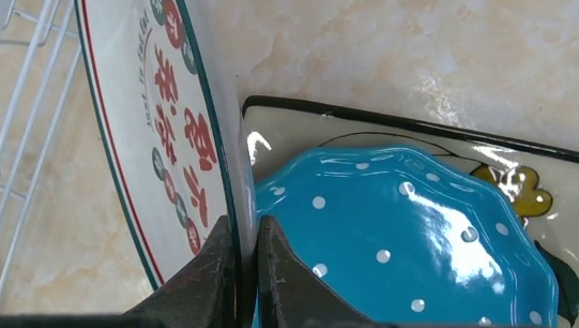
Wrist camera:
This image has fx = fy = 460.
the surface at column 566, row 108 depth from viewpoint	27.1 cm
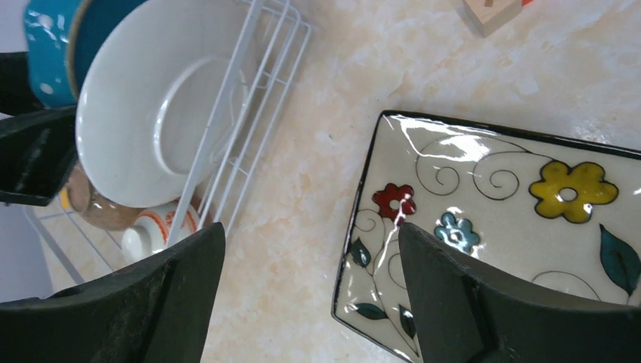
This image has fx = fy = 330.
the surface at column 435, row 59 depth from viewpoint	28.9 cm
